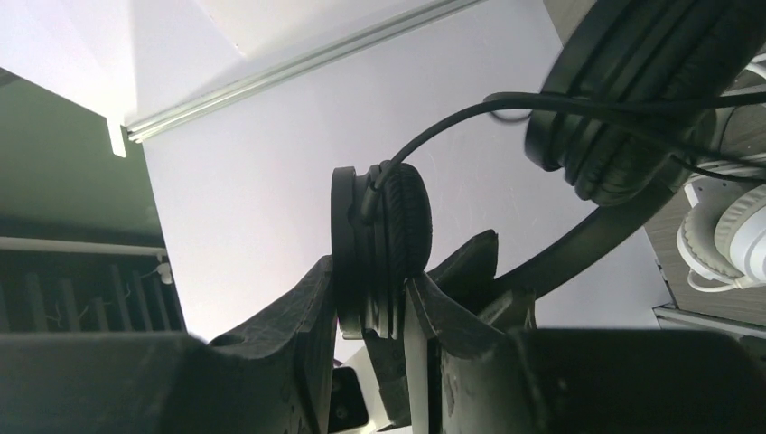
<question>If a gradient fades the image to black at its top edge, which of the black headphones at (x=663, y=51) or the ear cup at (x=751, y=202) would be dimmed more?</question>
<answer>The black headphones.</answer>
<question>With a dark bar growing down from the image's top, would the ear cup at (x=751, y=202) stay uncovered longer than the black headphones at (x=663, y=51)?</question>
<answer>Yes.</answer>
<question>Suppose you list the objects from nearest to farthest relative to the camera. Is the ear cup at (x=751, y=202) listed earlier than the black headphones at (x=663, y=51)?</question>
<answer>No.</answer>
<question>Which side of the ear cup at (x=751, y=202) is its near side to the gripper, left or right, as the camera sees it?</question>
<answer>Left.</answer>
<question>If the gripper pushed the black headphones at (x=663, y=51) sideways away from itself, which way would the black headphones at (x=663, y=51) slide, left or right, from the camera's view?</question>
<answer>Right.</answer>
